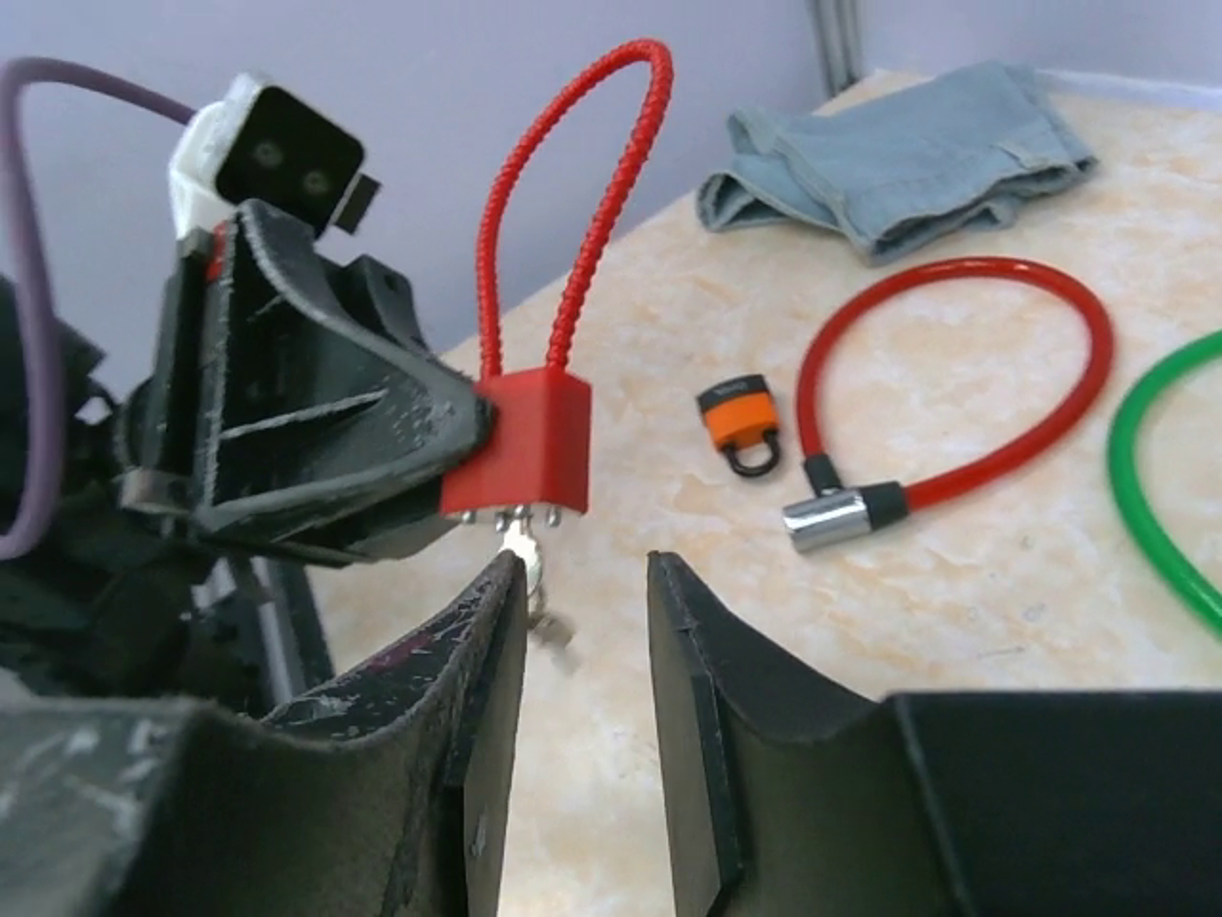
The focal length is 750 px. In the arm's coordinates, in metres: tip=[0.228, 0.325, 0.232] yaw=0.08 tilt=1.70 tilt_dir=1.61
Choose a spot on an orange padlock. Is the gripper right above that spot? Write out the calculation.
Orange padlock: at (736, 409)
Spot straight below the gripper: (792, 910)
Gap right in the picture ≈ 0.019 m, after correcting for the viewing angle (in raw pixels, the point is left of the landing spot)
Gap up in the picture ≈ 0.264 m
Picture right, in the arm's axes = (cos(yaw), sin(yaw)) = (cos(0.08), sin(0.08)) = (0.997, 0.080)
Picture up, in the arm's axes = (-sin(yaw), cos(yaw)) = (-0.080, 0.997)
Move = gap right × picture right + gap up × picture up = 0.019 × (0.997, 0.080) + 0.264 × (-0.080, 0.997) = (-0.002, 0.265) m
Goal = tip + move = (0.228, 0.325) + (-0.002, 0.265) = (0.226, 0.590) m
Length of the move = √((-0.002)² + 0.265²) = 0.265 m
Lined up (within 0.02 m)? 0.265 ≥ 0.02, so no
